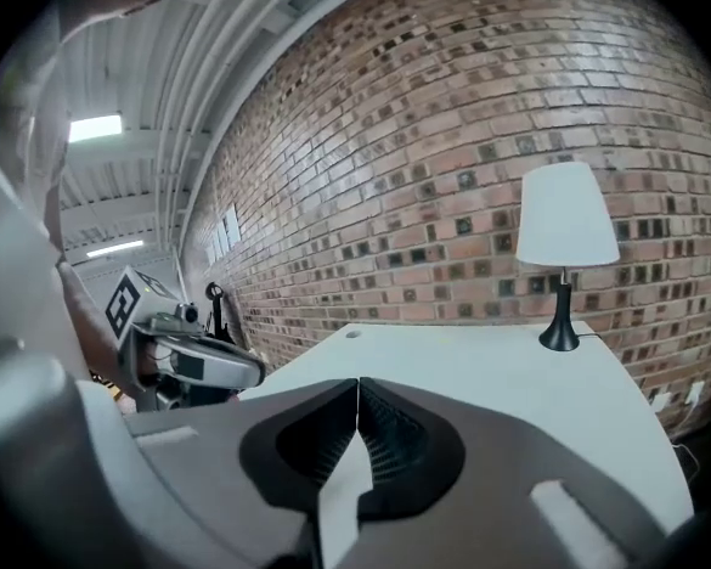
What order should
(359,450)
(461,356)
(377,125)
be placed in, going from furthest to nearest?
(377,125) → (461,356) → (359,450)

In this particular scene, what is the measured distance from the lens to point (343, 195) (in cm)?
64.0

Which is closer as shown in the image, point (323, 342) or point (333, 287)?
point (323, 342)

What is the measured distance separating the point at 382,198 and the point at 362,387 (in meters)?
0.577

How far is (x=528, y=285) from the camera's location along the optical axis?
371mm

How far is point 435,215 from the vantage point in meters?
0.480

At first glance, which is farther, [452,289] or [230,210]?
[230,210]

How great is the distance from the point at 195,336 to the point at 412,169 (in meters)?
0.619

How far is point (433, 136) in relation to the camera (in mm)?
420

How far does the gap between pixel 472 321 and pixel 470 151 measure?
0.476 metres

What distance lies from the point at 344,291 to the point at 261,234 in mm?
685

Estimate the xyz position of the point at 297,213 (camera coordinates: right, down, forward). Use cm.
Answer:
(-27.1, -33.2, 80.8)

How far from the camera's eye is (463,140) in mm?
377

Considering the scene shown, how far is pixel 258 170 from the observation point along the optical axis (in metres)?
0.940

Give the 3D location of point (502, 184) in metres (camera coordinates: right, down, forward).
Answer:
(0.368, -0.256, 0.356)

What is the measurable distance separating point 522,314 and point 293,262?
0.939m

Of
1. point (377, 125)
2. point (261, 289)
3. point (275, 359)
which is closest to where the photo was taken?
point (377, 125)

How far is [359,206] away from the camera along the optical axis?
2.020 ft

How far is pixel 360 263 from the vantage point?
2.191 feet

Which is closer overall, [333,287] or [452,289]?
[452,289]

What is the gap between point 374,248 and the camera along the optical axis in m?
0.619

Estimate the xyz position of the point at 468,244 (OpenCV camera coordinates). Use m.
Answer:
(0.306, -0.109, 0.447)

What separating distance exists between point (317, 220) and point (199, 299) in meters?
3.821
